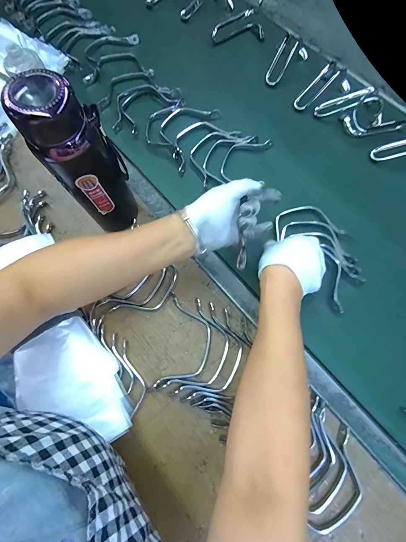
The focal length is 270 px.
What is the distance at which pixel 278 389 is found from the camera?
271 mm

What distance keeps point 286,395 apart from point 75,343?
0.913ft

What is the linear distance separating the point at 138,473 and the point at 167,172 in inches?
18.81

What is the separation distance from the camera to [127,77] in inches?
22.64

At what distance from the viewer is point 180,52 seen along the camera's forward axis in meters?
0.667

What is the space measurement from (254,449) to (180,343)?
19.7cm

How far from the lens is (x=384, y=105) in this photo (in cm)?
53.8

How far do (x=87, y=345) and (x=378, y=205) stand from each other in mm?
538

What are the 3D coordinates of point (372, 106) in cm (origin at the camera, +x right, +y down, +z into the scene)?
(33.3, -32.2, 53.5)

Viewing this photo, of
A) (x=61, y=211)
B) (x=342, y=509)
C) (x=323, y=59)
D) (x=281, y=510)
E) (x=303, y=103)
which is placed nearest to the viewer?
(x=281, y=510)

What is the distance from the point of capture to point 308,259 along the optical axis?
36.5 cm

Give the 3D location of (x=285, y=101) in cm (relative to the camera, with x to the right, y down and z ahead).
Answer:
(17.2, -35.3, 56.6)

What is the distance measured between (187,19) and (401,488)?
3.199 ft

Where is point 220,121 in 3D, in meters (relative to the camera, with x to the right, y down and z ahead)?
(0.037, -0.309, 0.564)

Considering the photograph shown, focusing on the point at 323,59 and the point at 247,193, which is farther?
the point at 323,59

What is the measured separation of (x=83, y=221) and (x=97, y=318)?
178 millimetres

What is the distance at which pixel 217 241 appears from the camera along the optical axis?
34.8 centimetres

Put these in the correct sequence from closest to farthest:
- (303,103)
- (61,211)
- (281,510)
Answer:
(281,510), (61,211), (303,103)

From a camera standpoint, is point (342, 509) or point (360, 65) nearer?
point (342, 509)

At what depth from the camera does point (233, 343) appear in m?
0.417

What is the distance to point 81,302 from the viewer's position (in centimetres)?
33.9

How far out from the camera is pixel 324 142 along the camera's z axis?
54.0 cm
